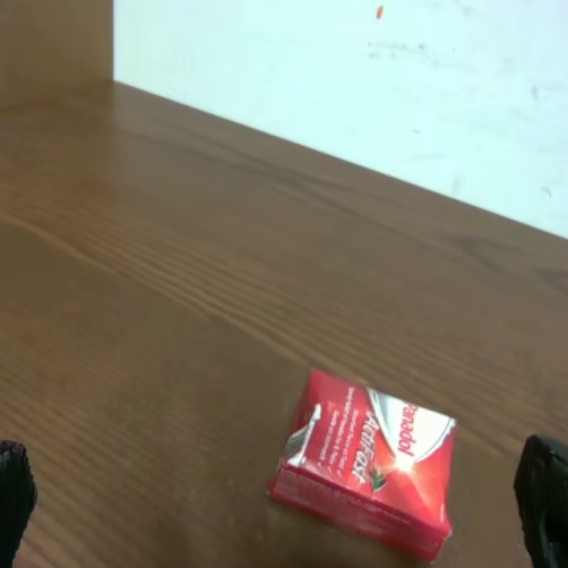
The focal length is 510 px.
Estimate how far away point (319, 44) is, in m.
0.57
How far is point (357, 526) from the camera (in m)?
0.25
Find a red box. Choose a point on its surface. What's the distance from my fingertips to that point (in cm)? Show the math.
Where the fingertips would meet: pixel (258, 466), depth ≈ 9.5 cm
Red box: pixel (365, 463), depth ≈ 24.9 cm
Ahead = object depth − fingertip depth = 24.9 − 9.5 = 15.4 cm
Right of the fingertips ≈ 5.0 cm
Down from the fingertips ≈ 5.3 cm
Distance = √(ahead² + right² + down²) = √(15.4² + 5.0² + 5.3²) = 17.0 cm
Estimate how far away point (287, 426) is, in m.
0.30
